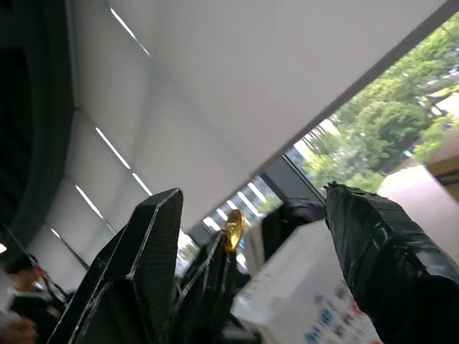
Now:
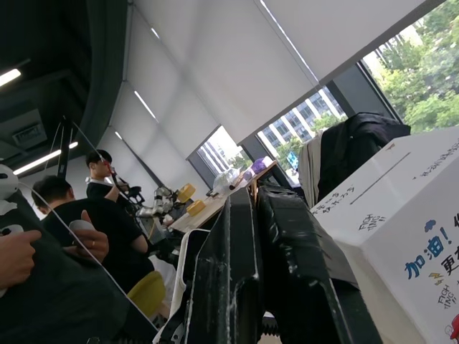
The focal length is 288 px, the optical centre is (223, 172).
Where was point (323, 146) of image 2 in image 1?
[264, 231]
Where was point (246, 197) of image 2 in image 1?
on the gripper
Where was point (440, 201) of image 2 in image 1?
[333, 281]
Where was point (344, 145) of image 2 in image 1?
[281, 228]
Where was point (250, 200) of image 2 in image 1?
on the gripper
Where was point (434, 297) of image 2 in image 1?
out of view
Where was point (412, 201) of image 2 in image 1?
[312, 284]
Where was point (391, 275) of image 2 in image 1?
out of view
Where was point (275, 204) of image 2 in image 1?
on the gripper
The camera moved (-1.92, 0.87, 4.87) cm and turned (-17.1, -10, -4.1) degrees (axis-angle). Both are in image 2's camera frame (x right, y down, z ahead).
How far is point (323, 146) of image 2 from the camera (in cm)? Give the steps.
Same point in image 1: (264, 231)
Lens distortion: small
Corrected for the turn = (264, 231) rotated by (17.1, 10, 4.1) degrees = (315, 149)
Parallax in x = 315 − 323 = -8 px, too small to triangulate
Depth by eye ≈ 104.1 cm
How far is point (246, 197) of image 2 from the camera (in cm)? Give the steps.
Same point in image 1: it moves with the camera, so can't triangulate
Depth by eye ≈ 8.7 cm
